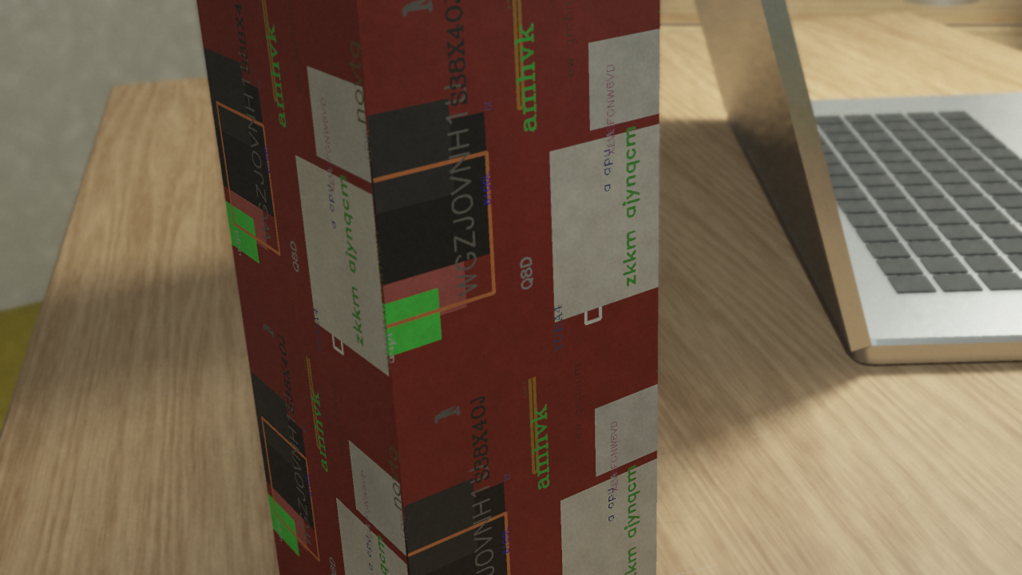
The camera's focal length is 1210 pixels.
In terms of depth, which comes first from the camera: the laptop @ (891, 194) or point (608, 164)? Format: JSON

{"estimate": "point (608, 164)"}

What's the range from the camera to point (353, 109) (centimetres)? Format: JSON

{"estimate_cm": 21.3}

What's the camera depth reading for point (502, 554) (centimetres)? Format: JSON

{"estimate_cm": 26.1}

